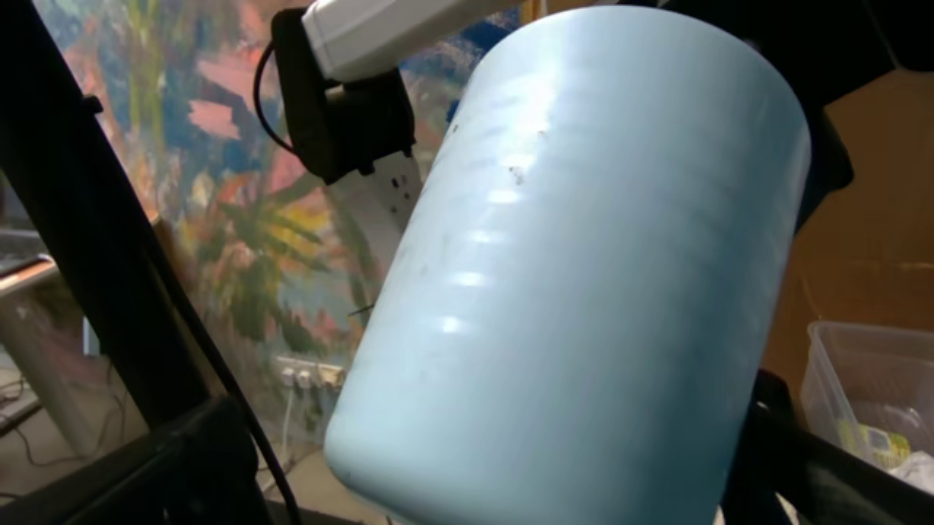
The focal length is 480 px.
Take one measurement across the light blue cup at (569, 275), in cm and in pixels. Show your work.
Actual size ≈ 6.0 cm
Edge pixels: (407, 229), (766, 332)
Size in the image = √((766 - 407)² + (332 - 229)²) = 373 px
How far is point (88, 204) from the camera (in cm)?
12.9
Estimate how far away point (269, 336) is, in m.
1.440
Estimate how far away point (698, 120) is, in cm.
6.8
